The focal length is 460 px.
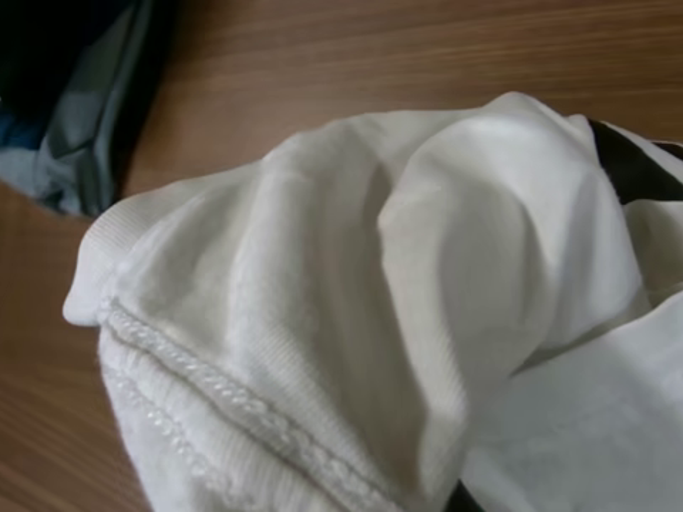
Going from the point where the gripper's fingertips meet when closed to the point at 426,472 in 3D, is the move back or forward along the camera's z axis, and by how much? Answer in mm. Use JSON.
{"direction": "back", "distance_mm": 31}

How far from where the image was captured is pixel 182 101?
33.5 centimetres

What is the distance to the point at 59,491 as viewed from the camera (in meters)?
0.353

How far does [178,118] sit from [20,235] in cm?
18.0

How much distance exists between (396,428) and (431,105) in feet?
0.693

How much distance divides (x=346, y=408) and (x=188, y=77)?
32.0 cm

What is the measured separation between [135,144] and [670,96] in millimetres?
338

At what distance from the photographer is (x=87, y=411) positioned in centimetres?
34.7

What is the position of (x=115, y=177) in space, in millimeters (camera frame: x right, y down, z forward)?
(-161, -57, 350)

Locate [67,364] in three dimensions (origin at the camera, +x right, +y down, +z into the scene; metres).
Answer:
(-0.201, 0.081, 0.361)

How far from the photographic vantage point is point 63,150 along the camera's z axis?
0.330 m

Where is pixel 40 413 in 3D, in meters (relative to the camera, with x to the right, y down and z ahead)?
(-0.225, 0.119, 0.370)

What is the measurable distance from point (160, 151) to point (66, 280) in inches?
4.99

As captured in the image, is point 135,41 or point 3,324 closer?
point 135,41

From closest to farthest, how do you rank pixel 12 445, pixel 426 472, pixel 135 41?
pixel 426 472 → pixel 135 41 → pixel 12 445

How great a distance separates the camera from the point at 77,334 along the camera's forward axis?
1.180ft

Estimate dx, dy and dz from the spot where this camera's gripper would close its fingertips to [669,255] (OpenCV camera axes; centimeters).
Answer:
(10.3, -3.4, 5.1)

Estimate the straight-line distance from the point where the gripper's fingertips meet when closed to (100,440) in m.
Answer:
0.316

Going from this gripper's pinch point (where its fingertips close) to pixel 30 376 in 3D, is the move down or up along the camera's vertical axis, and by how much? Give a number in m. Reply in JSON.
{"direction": "down", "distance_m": 0.059}

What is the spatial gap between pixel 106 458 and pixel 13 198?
231mm

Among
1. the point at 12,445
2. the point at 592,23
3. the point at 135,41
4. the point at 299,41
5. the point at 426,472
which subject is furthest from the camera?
the point at 12,445

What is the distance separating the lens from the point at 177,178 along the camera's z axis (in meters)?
0.330

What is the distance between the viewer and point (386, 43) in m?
0.266

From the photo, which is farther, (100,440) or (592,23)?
(100,440)

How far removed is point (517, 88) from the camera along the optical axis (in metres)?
0.228

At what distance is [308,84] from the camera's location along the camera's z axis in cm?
28.8
